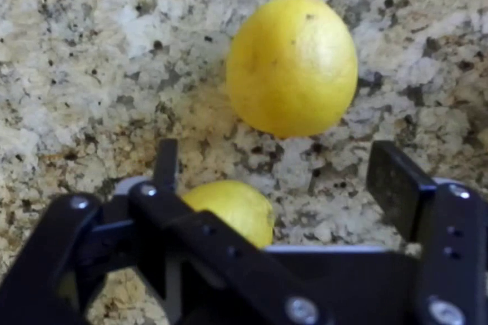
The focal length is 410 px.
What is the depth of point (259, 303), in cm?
7.1
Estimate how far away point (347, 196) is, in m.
0.24
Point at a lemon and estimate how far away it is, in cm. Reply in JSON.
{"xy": [290, 76], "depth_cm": 16.2}
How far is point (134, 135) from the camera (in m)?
0.24
